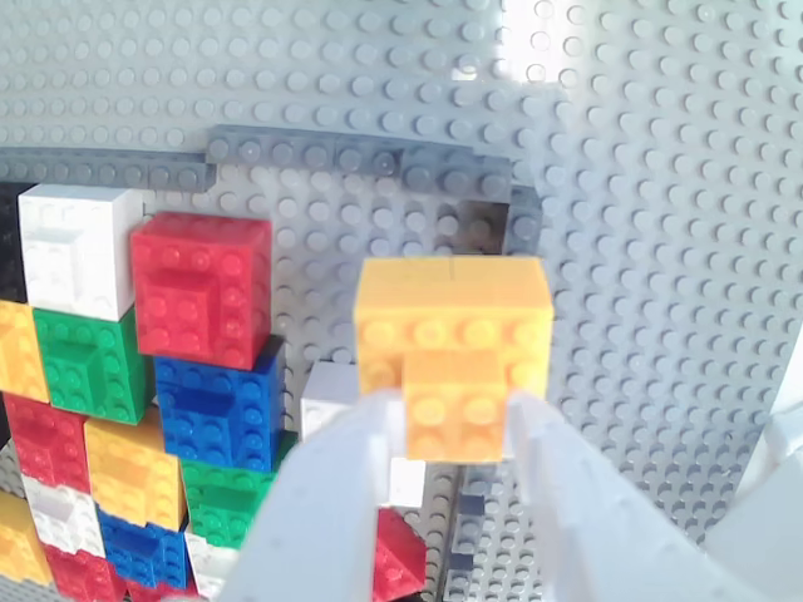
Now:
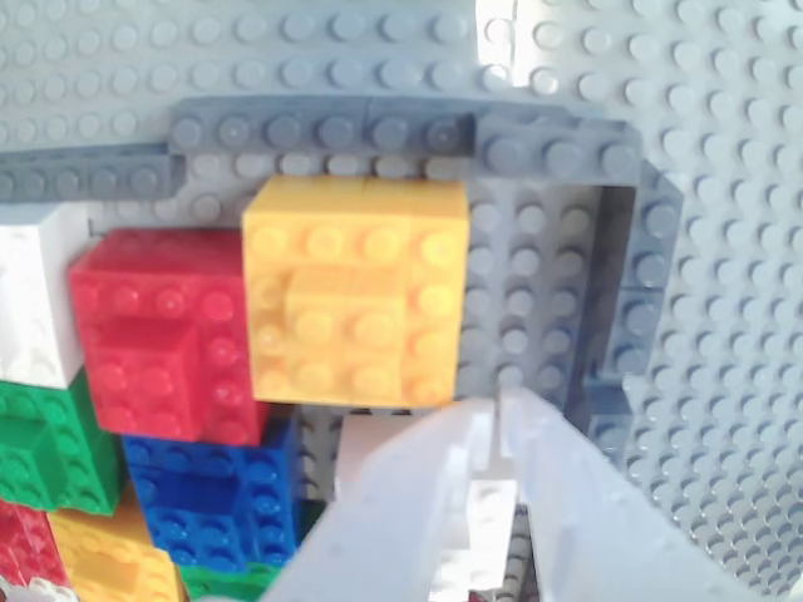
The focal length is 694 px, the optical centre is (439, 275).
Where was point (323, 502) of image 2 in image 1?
[295, 433]
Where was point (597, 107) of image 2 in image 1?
[496, 147]
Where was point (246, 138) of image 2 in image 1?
[258, 156]
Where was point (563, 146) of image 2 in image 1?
[456, 174]
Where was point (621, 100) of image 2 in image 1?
[514, 143]
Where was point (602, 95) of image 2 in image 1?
[500, 139]
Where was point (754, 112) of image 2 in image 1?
[620, 152]
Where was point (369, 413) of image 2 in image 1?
[332, 360]
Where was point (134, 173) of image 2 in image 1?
[181, 173]
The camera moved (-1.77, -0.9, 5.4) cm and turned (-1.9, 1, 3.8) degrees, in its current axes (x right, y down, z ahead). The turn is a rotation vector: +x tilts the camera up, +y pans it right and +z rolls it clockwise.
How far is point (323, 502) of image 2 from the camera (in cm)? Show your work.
In image 1: (295, 433)
Lens distortion: too large to triangulate
Depth ≈ 14.7 cm
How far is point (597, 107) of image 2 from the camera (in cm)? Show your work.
In image 1: (496, 147)
Lens distortion: too large to triangulate
Depth ≈ 11.2 cm
